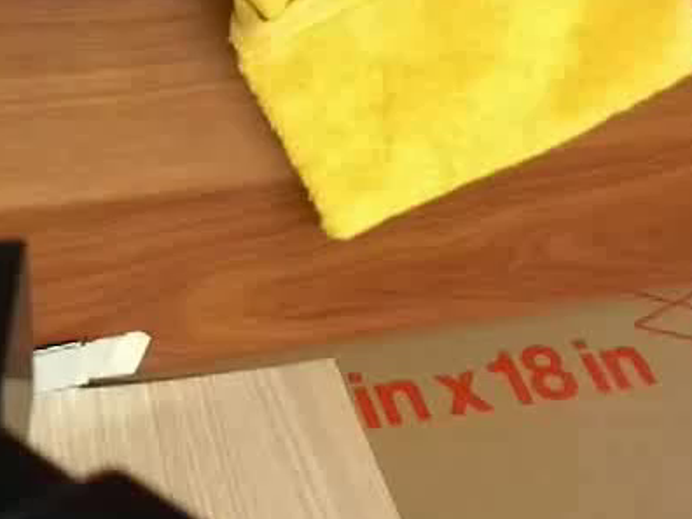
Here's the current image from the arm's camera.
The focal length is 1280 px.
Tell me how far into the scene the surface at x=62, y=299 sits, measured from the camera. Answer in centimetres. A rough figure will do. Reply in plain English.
The depth is 58 cm.
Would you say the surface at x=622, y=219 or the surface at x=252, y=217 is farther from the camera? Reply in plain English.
The surface at x=622, y=219 sits farther back.
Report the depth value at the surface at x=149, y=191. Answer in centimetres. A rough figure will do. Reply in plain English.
It's 56 cm away.
